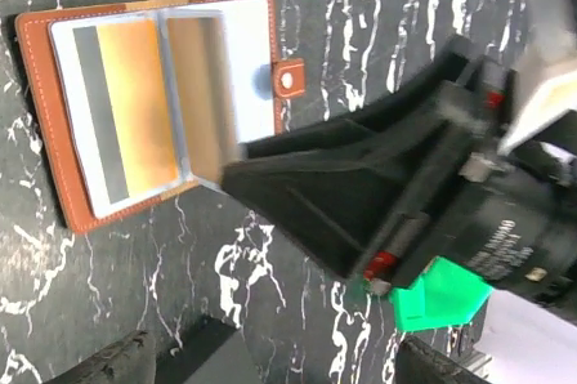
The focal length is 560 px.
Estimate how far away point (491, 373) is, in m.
0.87
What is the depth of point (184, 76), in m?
0.29
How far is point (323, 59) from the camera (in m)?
0.40
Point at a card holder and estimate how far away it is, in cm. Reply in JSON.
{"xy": [217, 93], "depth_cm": 28.9}
